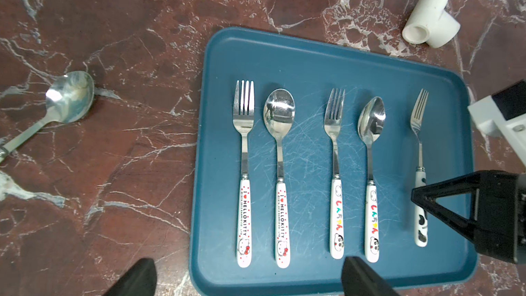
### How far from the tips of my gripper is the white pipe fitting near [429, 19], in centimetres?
about 37.4 cm

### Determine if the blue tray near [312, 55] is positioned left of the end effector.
no

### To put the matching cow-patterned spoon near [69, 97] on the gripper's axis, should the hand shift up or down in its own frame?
up

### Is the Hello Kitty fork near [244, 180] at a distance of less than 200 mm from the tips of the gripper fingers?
yes

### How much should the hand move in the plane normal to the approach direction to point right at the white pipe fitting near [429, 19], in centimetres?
right: 24.0 cm / up: 7.9 cm

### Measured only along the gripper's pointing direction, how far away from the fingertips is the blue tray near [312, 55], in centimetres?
about 23.8 cm

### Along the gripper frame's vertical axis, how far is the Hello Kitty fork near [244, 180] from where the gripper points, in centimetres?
down: 6.0 cm

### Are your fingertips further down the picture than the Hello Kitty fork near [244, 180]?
yes

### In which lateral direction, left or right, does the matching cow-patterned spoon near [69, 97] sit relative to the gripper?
left

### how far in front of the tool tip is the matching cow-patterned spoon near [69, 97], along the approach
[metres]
about 0.130 m

